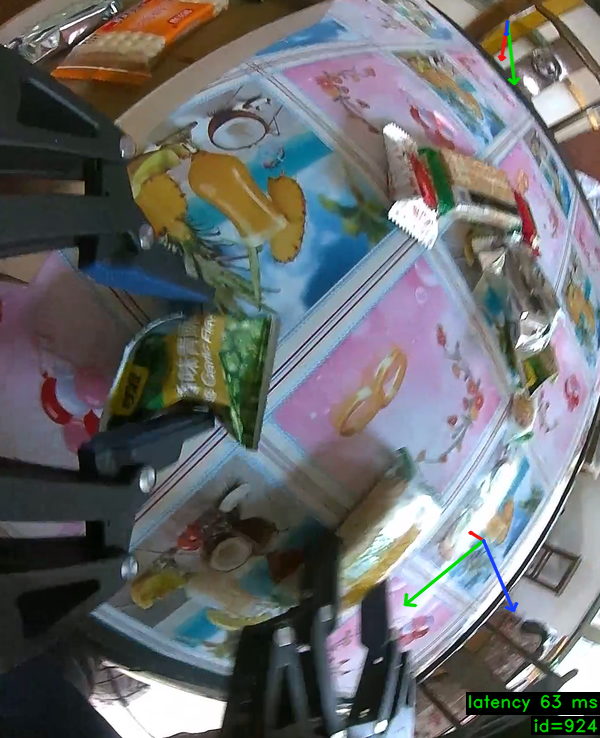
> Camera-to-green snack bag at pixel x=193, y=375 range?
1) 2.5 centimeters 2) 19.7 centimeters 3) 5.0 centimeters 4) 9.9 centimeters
4
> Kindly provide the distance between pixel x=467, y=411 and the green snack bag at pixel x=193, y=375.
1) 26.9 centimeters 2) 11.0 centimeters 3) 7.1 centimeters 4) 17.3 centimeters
4
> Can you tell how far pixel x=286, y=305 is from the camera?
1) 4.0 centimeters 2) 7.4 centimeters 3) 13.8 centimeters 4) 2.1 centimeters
3
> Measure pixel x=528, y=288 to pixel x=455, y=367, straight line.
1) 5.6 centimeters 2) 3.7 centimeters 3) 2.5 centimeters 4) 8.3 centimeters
4
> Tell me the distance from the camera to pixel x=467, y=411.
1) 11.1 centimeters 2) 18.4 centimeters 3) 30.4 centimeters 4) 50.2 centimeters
2
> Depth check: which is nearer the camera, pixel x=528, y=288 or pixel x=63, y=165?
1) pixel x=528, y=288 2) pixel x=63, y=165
2
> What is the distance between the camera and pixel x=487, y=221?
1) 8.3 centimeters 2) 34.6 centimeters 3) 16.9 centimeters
3
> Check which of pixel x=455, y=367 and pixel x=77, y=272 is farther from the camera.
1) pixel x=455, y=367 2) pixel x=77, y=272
1
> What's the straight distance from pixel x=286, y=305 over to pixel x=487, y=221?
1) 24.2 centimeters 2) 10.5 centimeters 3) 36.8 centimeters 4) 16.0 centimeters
4
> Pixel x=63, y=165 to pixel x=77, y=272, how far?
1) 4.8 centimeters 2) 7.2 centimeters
2
